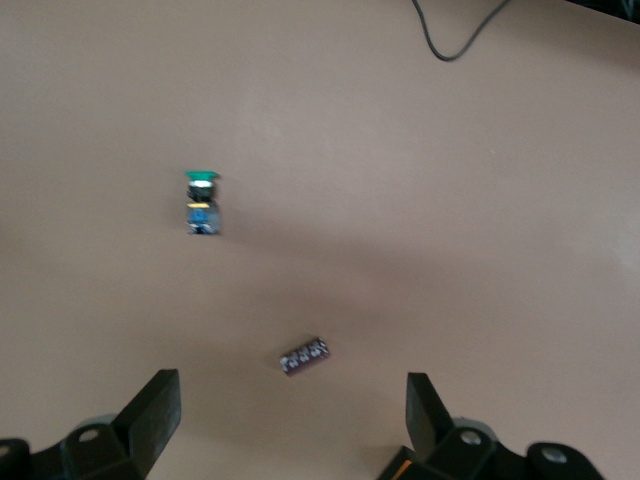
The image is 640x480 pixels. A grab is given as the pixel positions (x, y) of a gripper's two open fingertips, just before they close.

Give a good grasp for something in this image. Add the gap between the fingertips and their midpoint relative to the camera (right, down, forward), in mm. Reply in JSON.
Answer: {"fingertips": [[186, 202], [224, 201]], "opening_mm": 49, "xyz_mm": [-151, -51, 498]}

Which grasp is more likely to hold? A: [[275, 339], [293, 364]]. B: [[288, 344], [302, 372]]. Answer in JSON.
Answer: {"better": "B", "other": "finger_hits_object"}

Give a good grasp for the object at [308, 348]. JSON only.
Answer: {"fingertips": [[283, 337], [308, 378]]}

